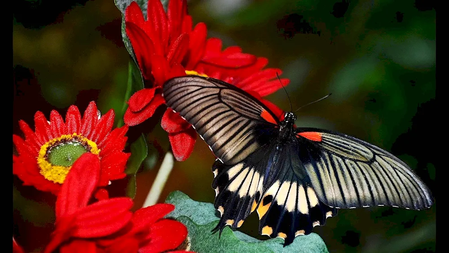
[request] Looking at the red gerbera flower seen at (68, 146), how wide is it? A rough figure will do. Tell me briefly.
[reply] Best guess: 5 centimeters.
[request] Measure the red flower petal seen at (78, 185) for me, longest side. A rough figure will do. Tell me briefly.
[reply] My estimate is 3 centimeters.
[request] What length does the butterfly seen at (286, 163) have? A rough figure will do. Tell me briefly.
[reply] It's 14 centimeters long.
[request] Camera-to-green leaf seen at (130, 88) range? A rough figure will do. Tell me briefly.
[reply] Its depth is about 30 centimeters.
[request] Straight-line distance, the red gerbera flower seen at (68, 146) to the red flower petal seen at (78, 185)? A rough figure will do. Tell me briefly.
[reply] Best guess: 4 centimeters.
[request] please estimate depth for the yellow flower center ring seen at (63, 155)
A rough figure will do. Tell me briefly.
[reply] It's about 28 centimeters away.
